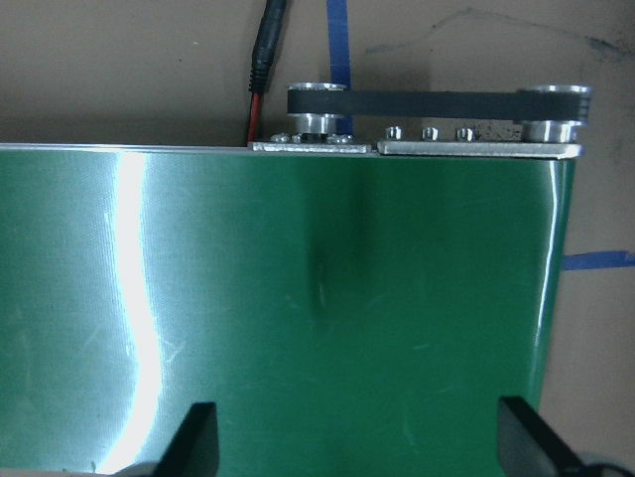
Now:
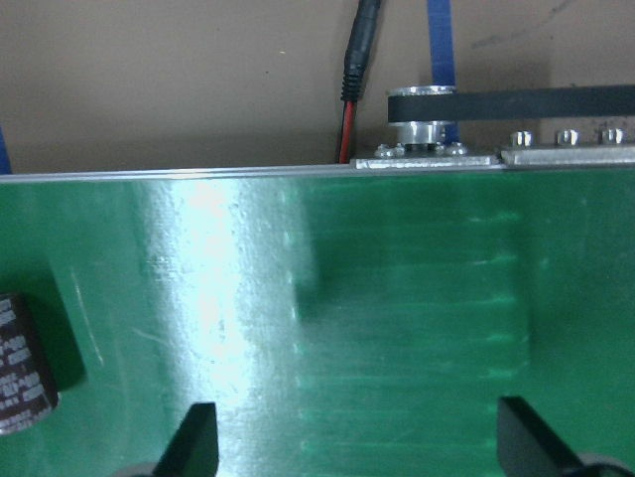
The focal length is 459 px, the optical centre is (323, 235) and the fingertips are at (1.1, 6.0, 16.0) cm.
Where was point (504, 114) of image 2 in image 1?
[384, 112]
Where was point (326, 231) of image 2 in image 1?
[226, 206]
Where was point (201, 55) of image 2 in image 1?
[117, 39]
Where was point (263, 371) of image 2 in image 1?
[174, 352]
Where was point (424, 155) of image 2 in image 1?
[314, 143]
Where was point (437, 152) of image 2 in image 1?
[328, 141]
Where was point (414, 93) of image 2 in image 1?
[308, 88]
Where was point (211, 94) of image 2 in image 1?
[126, 78]
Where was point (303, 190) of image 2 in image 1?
[204, 167]
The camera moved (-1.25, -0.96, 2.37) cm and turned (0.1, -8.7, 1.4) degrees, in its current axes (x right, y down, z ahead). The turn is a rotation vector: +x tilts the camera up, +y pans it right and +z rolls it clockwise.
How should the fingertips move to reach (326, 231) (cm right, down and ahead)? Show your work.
Match in image 1: (226, 206)
Lens distortion: small
With the camera's turn undone = (226, 206) rotated by (-0.1, 8.7, -1.4) degrees = (296, 209)
Shift in x = 296 - 326 = -30 px
Pixels from centre = 296 - 323 = -27 px
Depth = (focal length · move right - pixels from centre · move ahead) / shift = (459 · (-1.25) - (-27) · 2.37) / (-30) = (-573.75 - (-63.99)) / (-30) = -509.76 / (-30) = 17.0 cm
Right of the camera = (x - centre x) · depth / focal length = (326 - 323) · 17.0 / 459 = 0.1 cm
Down from the camera = (y - centre y) · depth / focal length = (231 - 235) · 17.0 / 459 = -0.1 cm
Offset = (right, down, depth) - fingertips = (0.1, -0.1, 17.0) - (1.1, 6.0, 16.0) = (-1.0, -6.1, 1.0) cm
Would closing now pinch that exact spot? no
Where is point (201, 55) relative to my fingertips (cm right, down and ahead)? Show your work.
Match in image 1: (117, 39)
Lens distortion: small, but the point shifts too little to triangulate reliably
Estimated depth ≈ 22.6 cm
Right of the camera = (x - centre x) · depth / focal length = (201 - 323) · 22.6 / 459 = -6.0 cm
Down from the camera = (y - centre y) · depth / focal length = (55 - 235) · 22.6 / 459 = -8.9 cm
Offset = (right, down, depth) - fingertips = (-6.0, -8.9, 22.6) - (1.1, 6.0, 16.0) = (-7.1, -14.9, 6.6) cm
Would closing now pinch that exact spot? no
